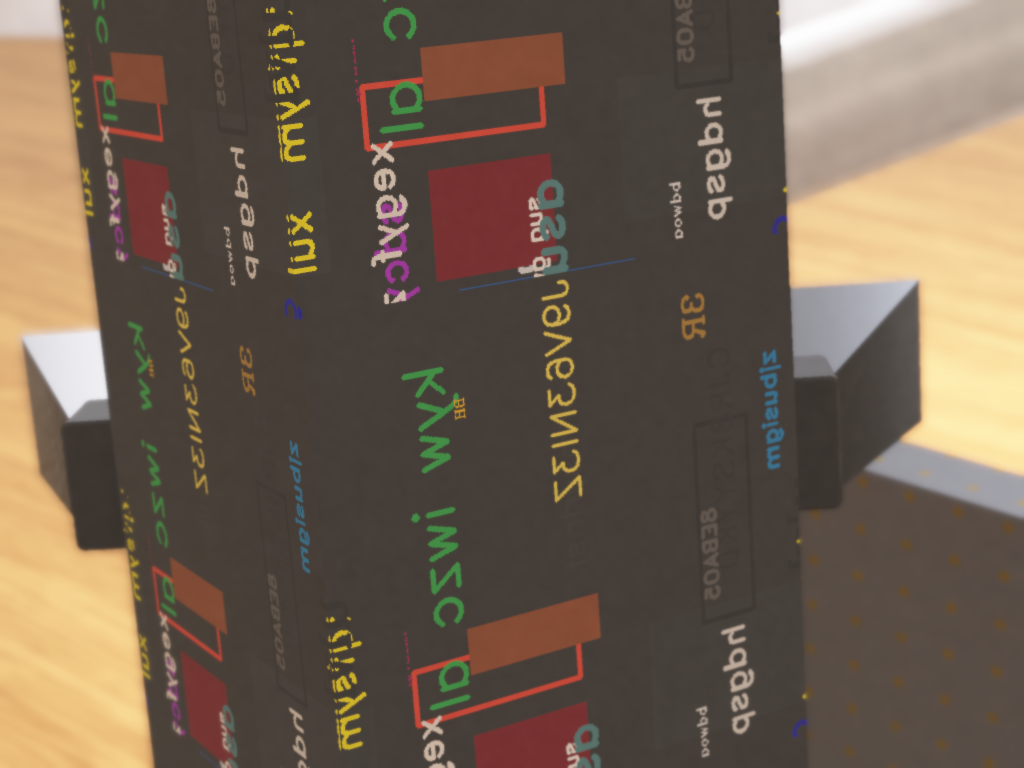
depth of the spot at pixel (275, 743)
Tell me briefly.

241 millimeters or so.

Which object lies further away from the lens, the spot at pixel (790, 694) or the spot at pixel (289, 434)? Answer in a sentence.

I'd go with the spot at pixel (790, 694).

Please tell me the depth of the spot at pixel (643, 527) as seen from the camera. Answer in a sentence.

It's 240 millimeters away.

From the camera's point of view, which is nearer: the spot at pixel (866, 410) or the spot at pixel (347, 683)? Answer in a sentence.

It's the spot at pixel (347, 683).

